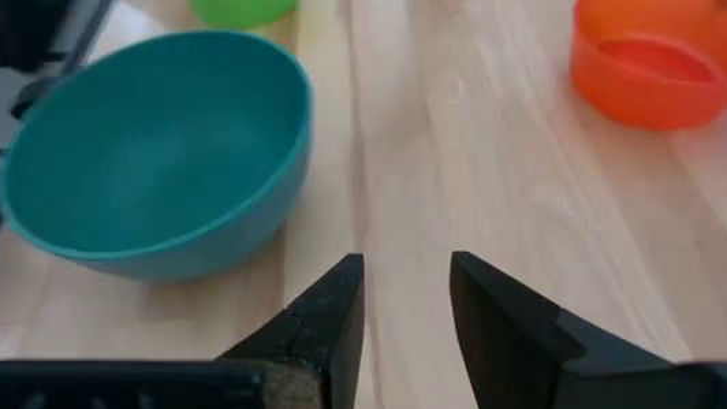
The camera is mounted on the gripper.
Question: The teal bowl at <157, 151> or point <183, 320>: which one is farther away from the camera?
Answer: The teal bowl at <157, 151>.

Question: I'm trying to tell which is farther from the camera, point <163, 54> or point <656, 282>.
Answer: Point <163, 54>.

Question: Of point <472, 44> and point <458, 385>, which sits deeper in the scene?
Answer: Point <472, 44>.

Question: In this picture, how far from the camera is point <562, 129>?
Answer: 272 millimeters.

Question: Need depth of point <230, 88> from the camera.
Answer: 260 millimeters.

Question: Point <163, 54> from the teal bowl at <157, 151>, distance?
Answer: 58 millimeters.

